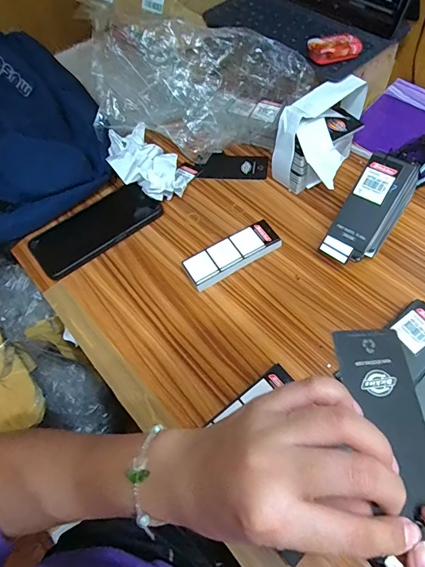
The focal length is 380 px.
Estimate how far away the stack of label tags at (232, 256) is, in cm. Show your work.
Edges: (189, 278), (273, 230)
Real size ≈ 12.0 cm
Size in the image = √((273 - 189)² + (278 - 230)²) = 97 px
Depth = focal length × real size / size in the image = 380 × 12.0 / 97 = 47.0 cm
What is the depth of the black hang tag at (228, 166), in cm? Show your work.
Edges: (197, 165), (268, 167)
Real size ≈ 10.5 cm
Size in the image = √((268 - 197)² + (167 - 165)²) = 71 px
Depth = focal length × real size / size in the image = 380 × 10.5 / 71 = 56.2 cm
